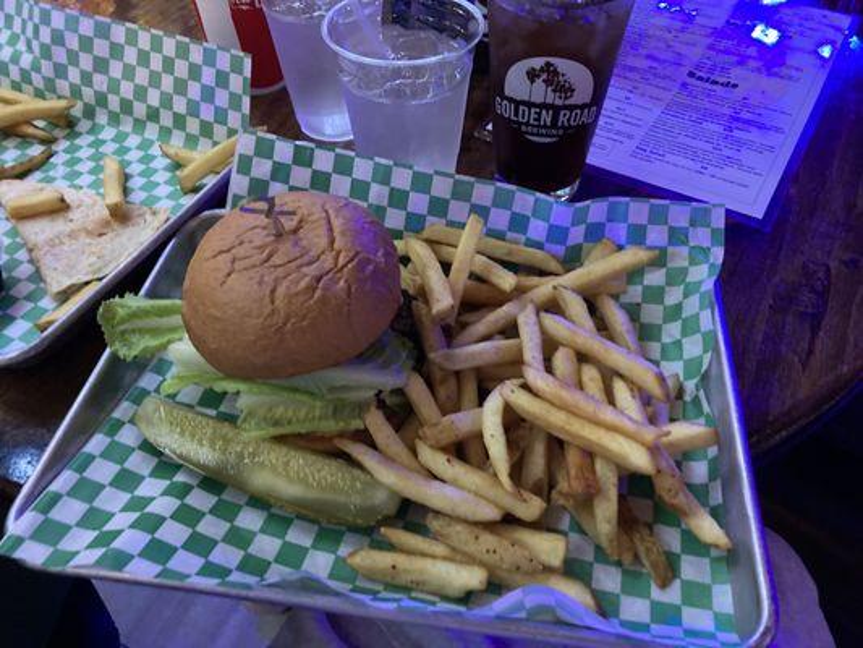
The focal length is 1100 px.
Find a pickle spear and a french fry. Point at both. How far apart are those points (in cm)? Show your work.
Pickle spear: at (267, 467), depth: about 47.1 cm
French fry: at (548, 292), depth: about 50.9 cm
Offset across the image: about 14.5 cm
Depth offset = 50.9 - 47.1 = 3.8 cm
Straight-line distance = sqrt(offset across the image^2 + depth offset^2) = sqrt(14.5^2 + 3.8^2) = 15.0 cm
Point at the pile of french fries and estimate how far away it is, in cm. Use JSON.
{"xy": [525, 420], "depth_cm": 48.0}
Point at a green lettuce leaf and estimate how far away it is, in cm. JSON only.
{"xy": [311, 384], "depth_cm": 48.1}
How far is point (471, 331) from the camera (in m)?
0.507
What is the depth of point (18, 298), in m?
0.574
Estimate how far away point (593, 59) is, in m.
0.525
